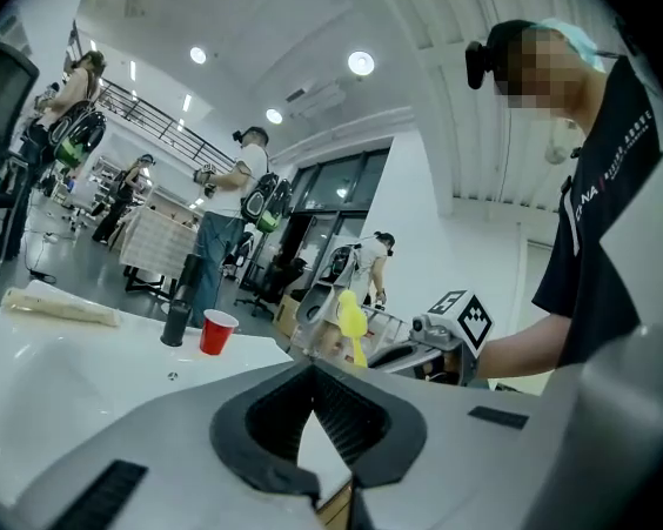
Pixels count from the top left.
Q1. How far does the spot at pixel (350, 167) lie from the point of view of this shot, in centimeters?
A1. about 437.4 cm

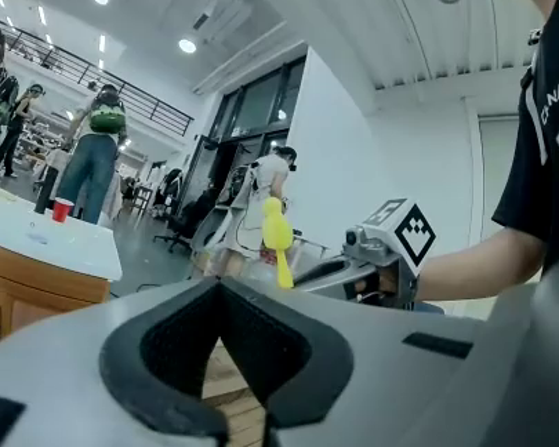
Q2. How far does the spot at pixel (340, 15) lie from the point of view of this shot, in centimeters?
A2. about 134.5 cm

